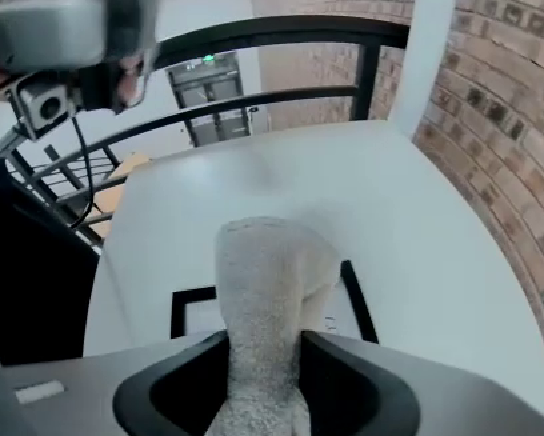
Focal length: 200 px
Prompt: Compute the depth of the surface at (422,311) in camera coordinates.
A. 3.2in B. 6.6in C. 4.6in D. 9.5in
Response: B. 6.6in

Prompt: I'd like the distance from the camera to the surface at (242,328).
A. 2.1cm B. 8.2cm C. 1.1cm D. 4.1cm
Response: B. 8.2cm

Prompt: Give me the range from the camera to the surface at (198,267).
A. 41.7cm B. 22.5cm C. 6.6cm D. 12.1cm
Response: B. 22.5cm

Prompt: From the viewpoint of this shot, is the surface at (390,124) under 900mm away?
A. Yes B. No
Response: A. Yes

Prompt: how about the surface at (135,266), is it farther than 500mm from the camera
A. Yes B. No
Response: B. No

